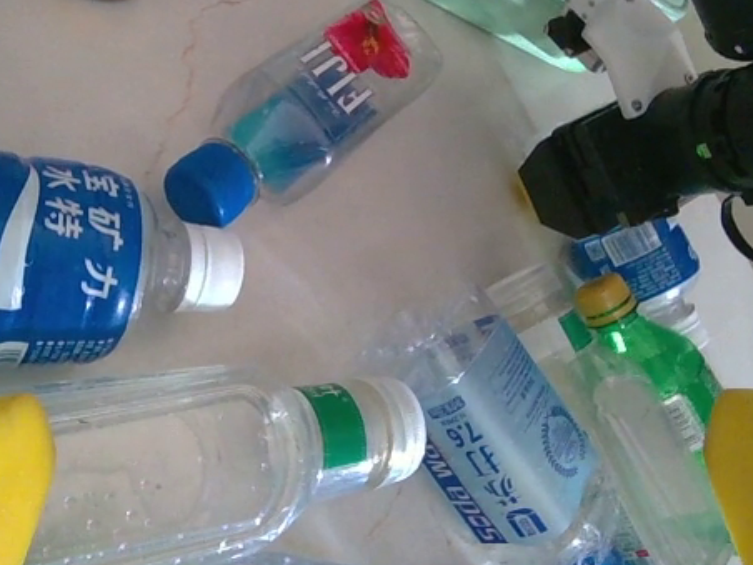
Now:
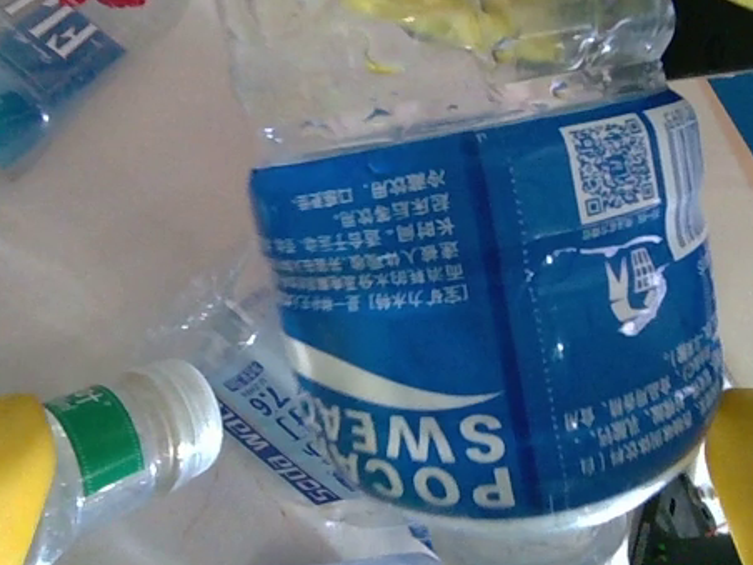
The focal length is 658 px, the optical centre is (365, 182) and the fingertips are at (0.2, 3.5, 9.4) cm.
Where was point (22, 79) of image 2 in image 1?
[319, 127]
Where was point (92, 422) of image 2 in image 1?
[333, 411]
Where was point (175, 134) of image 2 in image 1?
[403, 188]
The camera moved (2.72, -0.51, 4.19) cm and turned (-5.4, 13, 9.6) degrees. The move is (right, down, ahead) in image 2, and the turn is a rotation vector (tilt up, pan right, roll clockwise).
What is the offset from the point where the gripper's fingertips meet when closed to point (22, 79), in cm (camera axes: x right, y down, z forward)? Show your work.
Match in image 1: (319, 127)
Lens distortion: small
Corrected for the turn = (319, 127) rotated by (5.4, -13, -9.6) degrees = (148, 82)
Disparity in x = 148 - 22 = 126 px
Pixels from centre = 148 - 365 = -217 px
Depth = (focal length · move right - pixels from centre · move ahead) / disparity = (658 · 2.72 - (-217) · 4.19) / 126 = (1789.76 - (-909.23)) / 126 = 2698.99 / 126 = 21.4 cm
Right of the camera ≈ -11.3 cm
Down from the camera ≈ -3.4 cm
Offset = (right, down, depth) - fingertips = (-11.3, -3.4, 21.4) - (0.2, 3.5, 9.4) = (-11.5, -6.9, 12.0) cm
Would closing now pinch that exact spot? no
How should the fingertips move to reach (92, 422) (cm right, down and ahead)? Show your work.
Match in image 1: (333, 411)
Lens distortion: small
Corrected for the turn = (333, 411) rotated by (5.4, -13, -9.6) degrees = (217, 364)
Disparity in x = 217 - 92 = 125 px
Pixels from centre = 217 - 365 = -148 px
Depth = (focal length · move right - pixels from centre · move ahead) / disparity = (658 · 2.72 - (-148) · 4.19) / 125 = (1789.76 - (-620.12)) / 125 = 2409.88 / 125 = 19.3 cm
Right of the camera = (x - centre x) · depth / focal length = (92 - 365) · 19.3 / 658 = -8.0 cm
Down from the camera = (y - centre y) · depth / focal length = (422 - 182) · 19.3 / 658 = 7.0 cm
Offset = (right, down, depth) - fingertips = (-8.0, 7.0, 19.3) - (0.2, 3.5, 9.4) = (-8.2, 3.5, 9.9) cm
Would closing now pinch that exact spot? no
